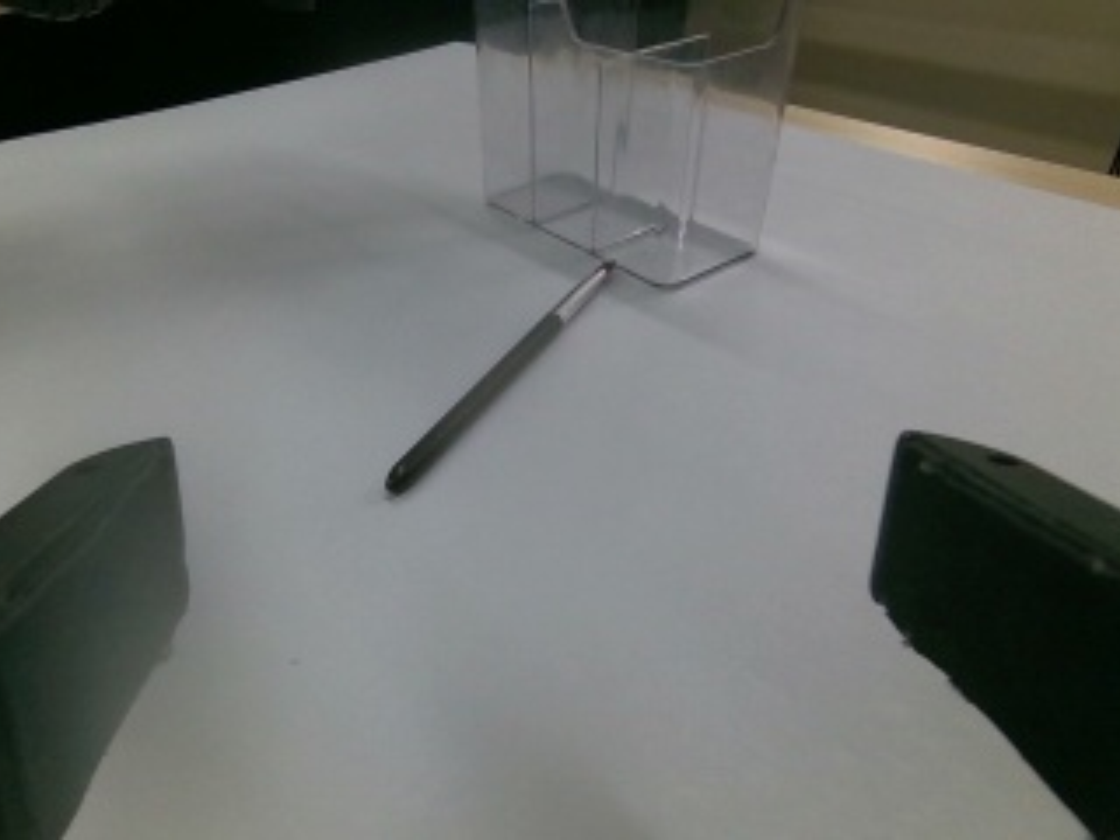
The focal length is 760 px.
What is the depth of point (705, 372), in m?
0.255
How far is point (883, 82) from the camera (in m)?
1.349
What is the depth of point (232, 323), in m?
0.304
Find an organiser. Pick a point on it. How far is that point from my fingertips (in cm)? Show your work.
Where the fingertips would meet: at (521, 463), depth: about 11.2 cm
Organiser: at (628, 85), depth: about 27.0 cm
Forward = object depth - fingertip depth = 27.0 - 11.2 = 15.8 cm
Right of the fingertips: about 5.1 cm
Down from the fingertips: about -12.5 cm
Distance = sqrt(forward^2 + right^2 + down^2) = sqrt(15.8^2 + 5.1^2 + (-12.5)^2) = 20.8 cm
